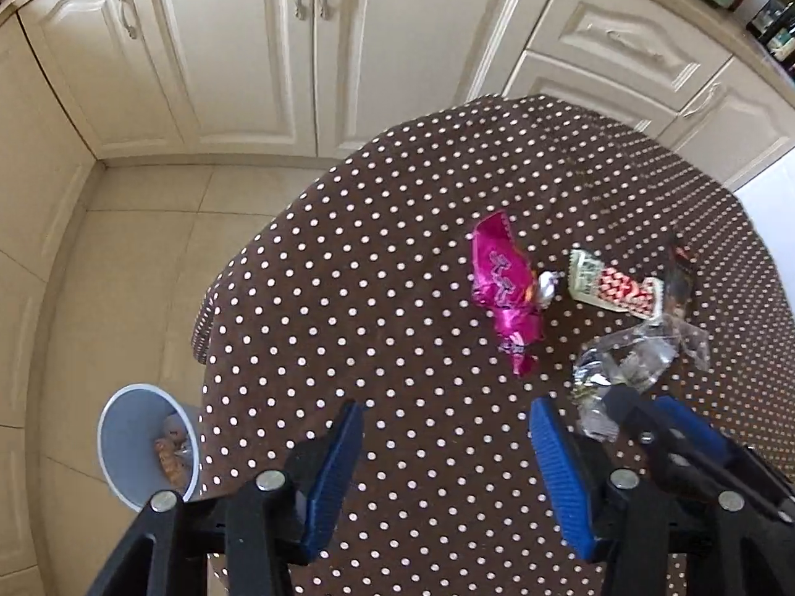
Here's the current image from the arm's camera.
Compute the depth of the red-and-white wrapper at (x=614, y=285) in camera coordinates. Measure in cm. 24.1 cm
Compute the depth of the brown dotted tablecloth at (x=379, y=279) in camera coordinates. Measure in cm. 21.2 cm
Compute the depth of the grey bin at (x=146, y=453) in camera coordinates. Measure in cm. 60.2 cm
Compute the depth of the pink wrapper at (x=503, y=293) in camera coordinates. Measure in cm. 19.3 cm
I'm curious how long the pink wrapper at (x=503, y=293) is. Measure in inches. 2.7 in
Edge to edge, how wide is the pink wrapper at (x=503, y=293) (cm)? 3.4 cm
